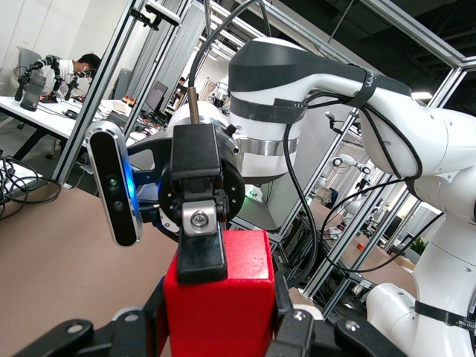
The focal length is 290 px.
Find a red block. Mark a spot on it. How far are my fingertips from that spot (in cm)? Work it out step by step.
Where the fingertips would meet: pixel (222, 290), depth ≈ 16.4 cm
Red block: pixel (220, 317), depth ≈ 12.5 cm
Ahead = object depth - fingertip depth = 12.5 - 16.4 = -3.9 cm
Right of the fingertips ≈ 0.2 cm
Down from the fingertips ≈ -0.3 cm
Total distance = √(ahead² + right² + down²) = √((-3.9)² + 0.2² + (-0.3)²) = 3.9 cm
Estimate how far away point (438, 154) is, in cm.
38.8
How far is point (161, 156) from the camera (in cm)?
23.4
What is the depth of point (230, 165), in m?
0.208
